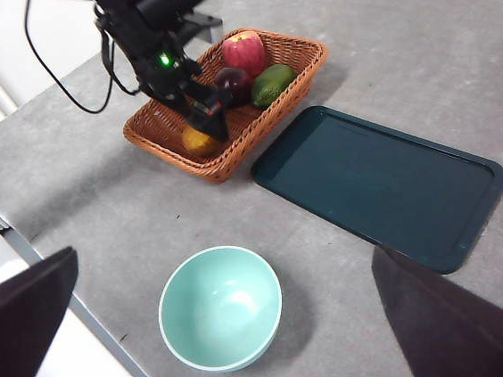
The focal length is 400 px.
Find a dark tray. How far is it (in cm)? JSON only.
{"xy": [416, 196], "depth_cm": 46.3}
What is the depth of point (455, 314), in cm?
8.4
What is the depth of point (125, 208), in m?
0.56
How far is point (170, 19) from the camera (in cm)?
42.7
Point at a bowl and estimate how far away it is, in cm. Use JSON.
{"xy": [220, 300], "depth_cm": 42.6}
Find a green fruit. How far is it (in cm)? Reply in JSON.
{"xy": [276, 77], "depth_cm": 57.7}
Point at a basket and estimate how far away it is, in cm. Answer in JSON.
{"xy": [155, 127], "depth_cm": 61.7}
